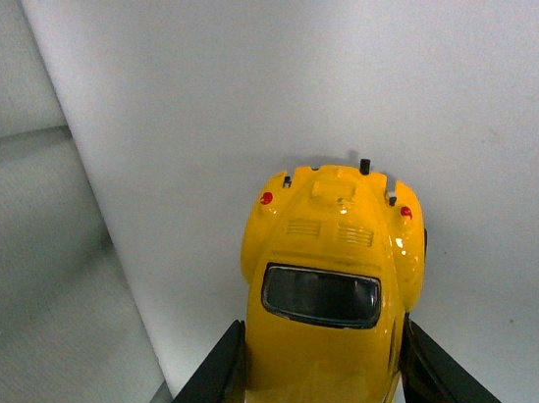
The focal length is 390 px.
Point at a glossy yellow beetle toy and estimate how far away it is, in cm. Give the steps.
Position in the image: (328, 325)
Opposite edges: (247, 306), (403, 317)
Span in pixels = sqrt((403 - 247)^2 + (317 - 306)^2) = 156 px
Physical span ≈ 3.4 cm
Distance = focal length * physical span / span in pixels = 390 * 3.4 / 156 = 8.5 cm
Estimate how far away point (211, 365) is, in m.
0.077
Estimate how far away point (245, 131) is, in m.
0.110
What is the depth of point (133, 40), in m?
0.108
